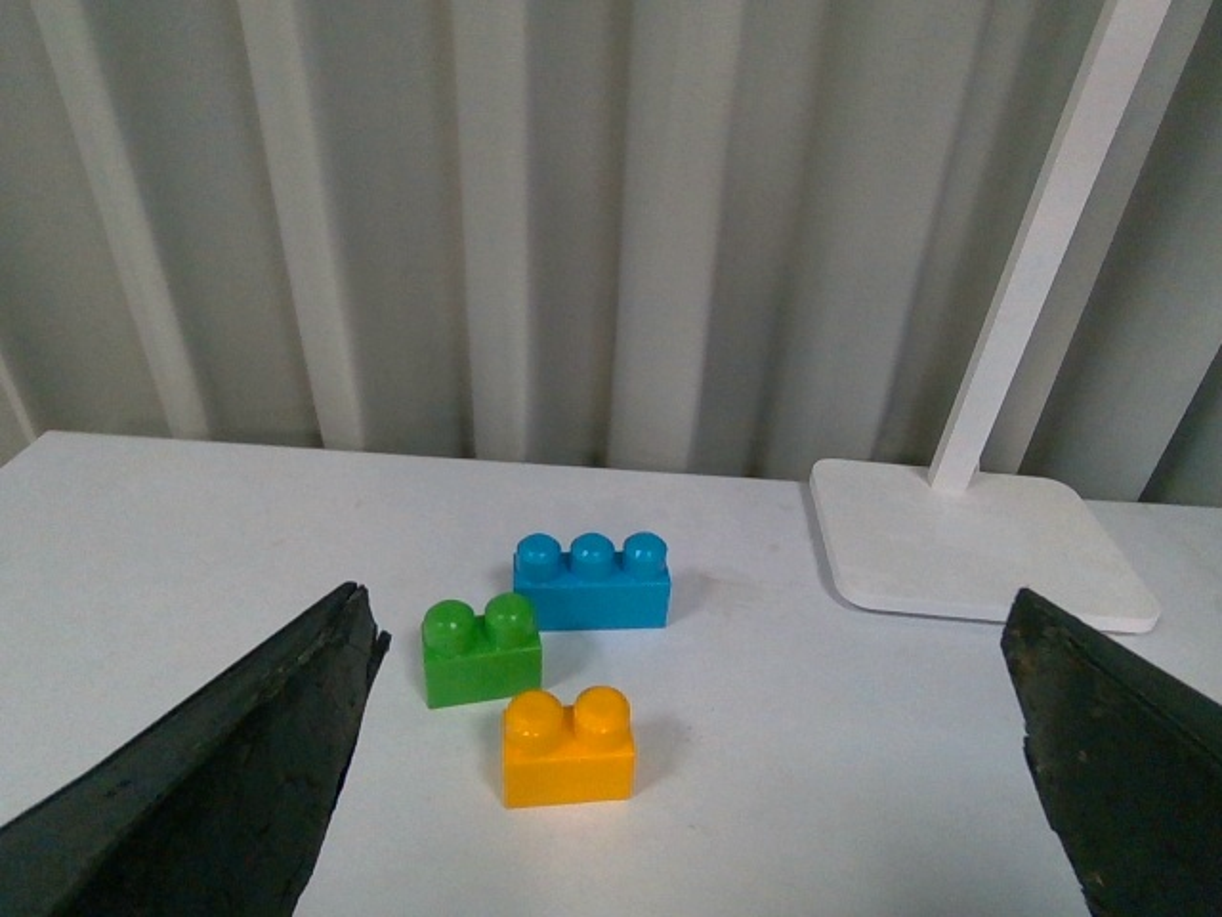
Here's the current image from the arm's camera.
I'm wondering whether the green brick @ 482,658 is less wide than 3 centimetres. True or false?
false
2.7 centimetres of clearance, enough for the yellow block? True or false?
false
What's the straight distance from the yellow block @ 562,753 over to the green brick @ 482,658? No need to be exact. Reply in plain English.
Around 8 centimetres, point to point.
